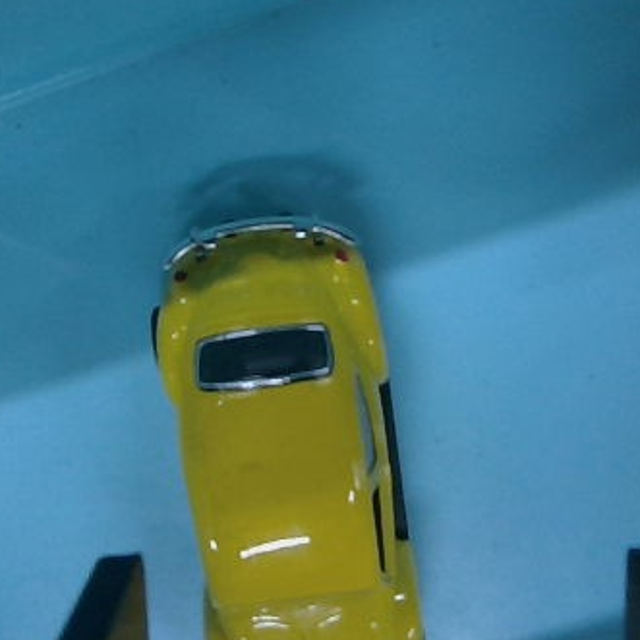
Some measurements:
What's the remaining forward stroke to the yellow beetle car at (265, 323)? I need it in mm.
17 mm.
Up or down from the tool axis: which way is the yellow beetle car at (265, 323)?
Up.
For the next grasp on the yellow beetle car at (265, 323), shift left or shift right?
Left.
